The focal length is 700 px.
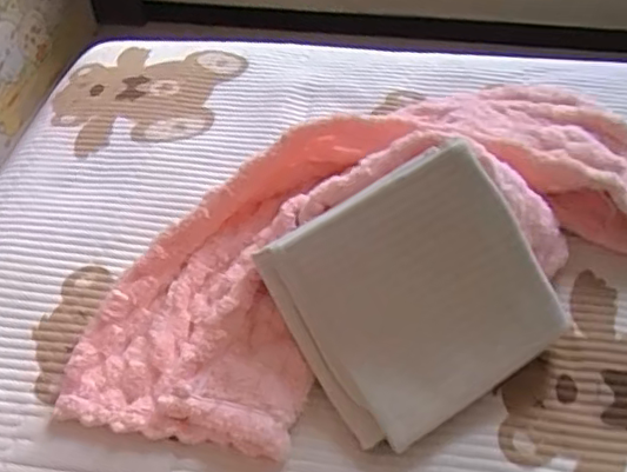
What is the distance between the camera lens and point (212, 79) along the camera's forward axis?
2.788 ft

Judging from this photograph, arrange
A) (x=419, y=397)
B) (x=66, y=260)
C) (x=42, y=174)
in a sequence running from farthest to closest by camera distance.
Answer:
(x=42, y=174), (x=66, y=260), (x=419, y=397)

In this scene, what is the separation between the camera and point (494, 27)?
66.70 inches

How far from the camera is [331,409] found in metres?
0.566

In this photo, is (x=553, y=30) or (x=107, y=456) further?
(x=553, y=30)

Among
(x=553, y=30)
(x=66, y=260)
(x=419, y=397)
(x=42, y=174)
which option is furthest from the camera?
(x=553, y=30)

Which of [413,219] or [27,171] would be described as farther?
[27,171]

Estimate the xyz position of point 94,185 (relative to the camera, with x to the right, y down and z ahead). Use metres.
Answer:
(-0.230, -0.053, 0.730)

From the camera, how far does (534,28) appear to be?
1.669 meters

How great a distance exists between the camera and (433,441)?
54.7 centimetres

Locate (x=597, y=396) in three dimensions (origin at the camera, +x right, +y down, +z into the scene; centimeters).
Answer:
(23.0, 13.0, 57.1)

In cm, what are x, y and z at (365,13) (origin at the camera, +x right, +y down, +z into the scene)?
(13.3, -57.3, 178.5)

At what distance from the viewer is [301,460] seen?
1.752 ft

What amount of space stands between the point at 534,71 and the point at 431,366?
47.6 cm

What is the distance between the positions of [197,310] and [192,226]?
75 mm

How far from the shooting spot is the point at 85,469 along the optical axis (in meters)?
0.533

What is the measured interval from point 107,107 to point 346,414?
47.1 cm

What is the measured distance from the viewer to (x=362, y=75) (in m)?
0.863

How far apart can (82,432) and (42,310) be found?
13.6cm

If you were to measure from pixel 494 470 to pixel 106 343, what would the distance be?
12.80 inches

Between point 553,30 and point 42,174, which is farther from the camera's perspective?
point 553,30

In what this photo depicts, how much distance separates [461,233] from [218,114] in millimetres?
358

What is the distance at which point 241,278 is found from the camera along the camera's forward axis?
0.602 meters
